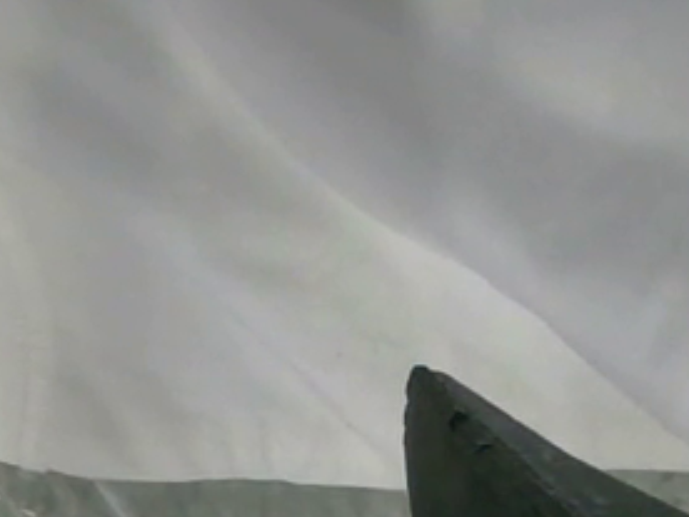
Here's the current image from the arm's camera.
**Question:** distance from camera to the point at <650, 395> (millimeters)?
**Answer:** 196 mm.

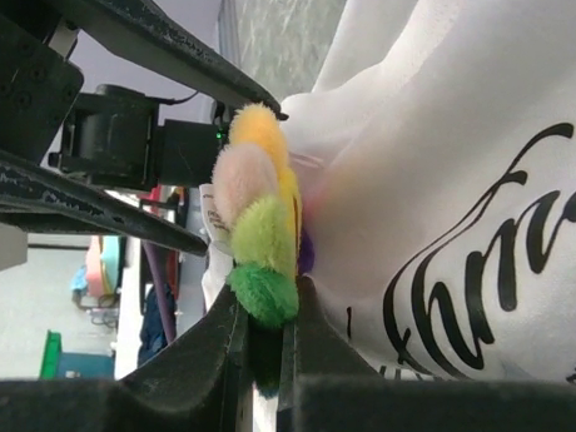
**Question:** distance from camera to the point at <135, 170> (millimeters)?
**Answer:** 473 mm.

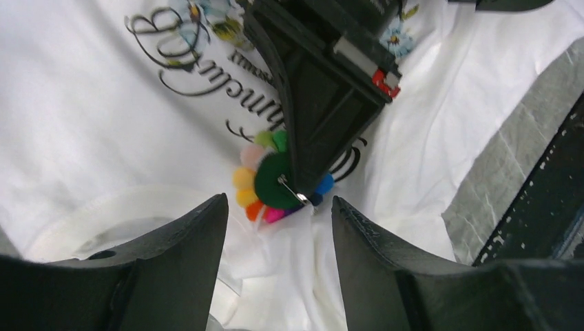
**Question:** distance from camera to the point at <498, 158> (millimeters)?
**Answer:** 276 mm.

